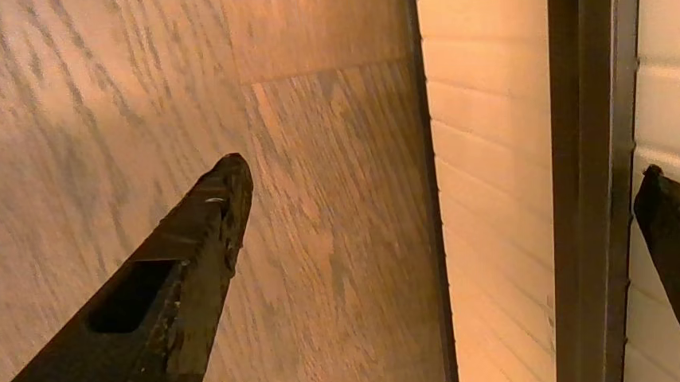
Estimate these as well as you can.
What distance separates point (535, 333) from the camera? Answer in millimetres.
217

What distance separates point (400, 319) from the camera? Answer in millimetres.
448

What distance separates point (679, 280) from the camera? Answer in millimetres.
97

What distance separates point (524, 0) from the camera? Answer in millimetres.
170

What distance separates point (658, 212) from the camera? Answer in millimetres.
111

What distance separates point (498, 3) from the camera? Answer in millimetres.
188

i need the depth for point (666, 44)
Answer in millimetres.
112

